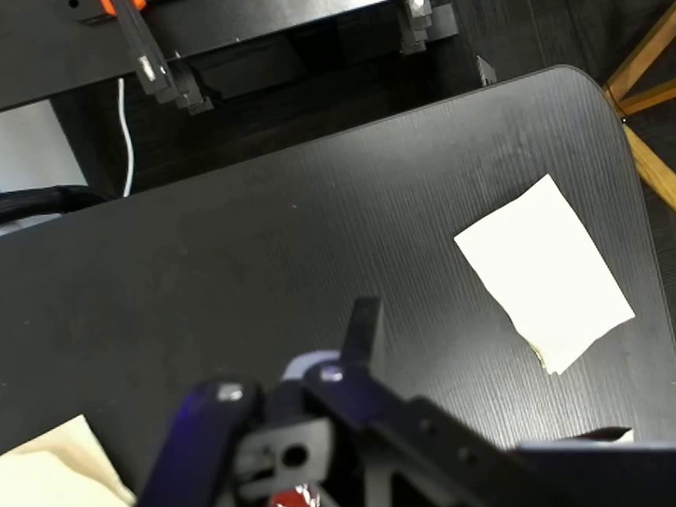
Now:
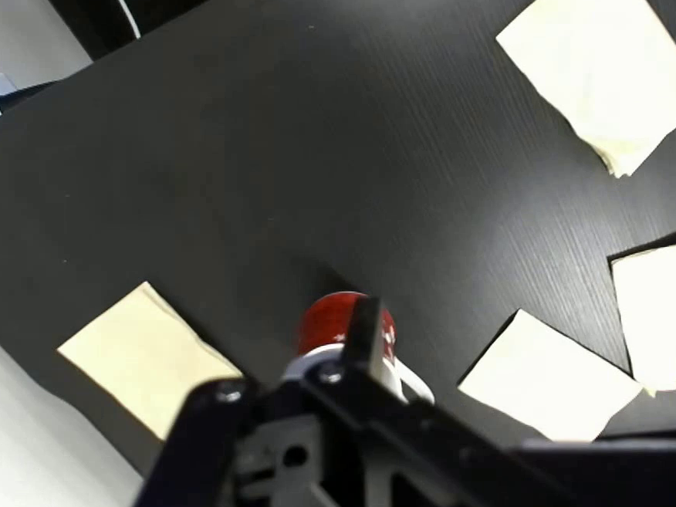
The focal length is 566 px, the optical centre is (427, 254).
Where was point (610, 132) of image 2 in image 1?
[546, 334]
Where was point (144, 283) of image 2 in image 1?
[79, 416]
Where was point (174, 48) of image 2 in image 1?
[166, 206]
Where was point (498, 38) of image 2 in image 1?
[455, 238]
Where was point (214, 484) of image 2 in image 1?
on the gripper
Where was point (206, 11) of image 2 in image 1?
[202, 181]
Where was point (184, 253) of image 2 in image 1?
[127, 391]
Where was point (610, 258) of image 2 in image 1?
hidden
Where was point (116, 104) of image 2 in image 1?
[99, 246]
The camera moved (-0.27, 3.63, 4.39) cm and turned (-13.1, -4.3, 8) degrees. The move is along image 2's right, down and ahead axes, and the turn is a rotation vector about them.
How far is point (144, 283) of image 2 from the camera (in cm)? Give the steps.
Same point in image 1: (79, 416)
Lens distortion: small
Without the rotation = (79, 416) rotated by (13.1, 4.3, -8) degrees = (164, 319)
Disparity in y = 319 - 283 = 36 px
Pixels from centre = 319 - 254 = 65 px
Depth = (focal length * move down - pixels from centre * move ahead) / disparity = (566 * 3.63 - 65 * 4.39) / 36 = (2054.58 - 285.35) / 36 = 1769.23 / 36 = 49.1 cm
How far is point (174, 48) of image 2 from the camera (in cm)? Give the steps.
Same point in image 1: (166, 206)
Lens distortion: small
Without the rotation = (166, 206) rotated by (13.1, 4.3, -8) degrees = (194, 110)
Disparity in y = 110 - 48 = 62 px
Pixels from centre = 110 - 254 = -144 px
Depth = (focal length * move down - pixels from centre * move ahead) / disparity = (566 * 3.63 - (-144) * 4.39) / 62 = (2054.58 - (-632.16)) / 62 = 2686.74 / 62 = 43.3 cm
